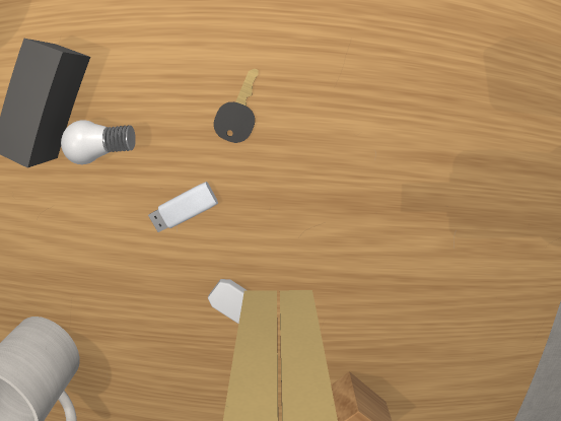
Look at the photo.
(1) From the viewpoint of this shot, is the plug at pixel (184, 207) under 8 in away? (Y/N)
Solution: N
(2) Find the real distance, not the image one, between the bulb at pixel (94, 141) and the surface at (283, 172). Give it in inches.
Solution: ~4.9 in
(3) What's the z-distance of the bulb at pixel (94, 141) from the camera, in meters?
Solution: ~0.244 m
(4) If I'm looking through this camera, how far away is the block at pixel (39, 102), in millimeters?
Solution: ~221 mm
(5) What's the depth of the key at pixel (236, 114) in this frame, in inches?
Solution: ~10.3 in
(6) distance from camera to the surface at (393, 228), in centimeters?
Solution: ~28.5 cm
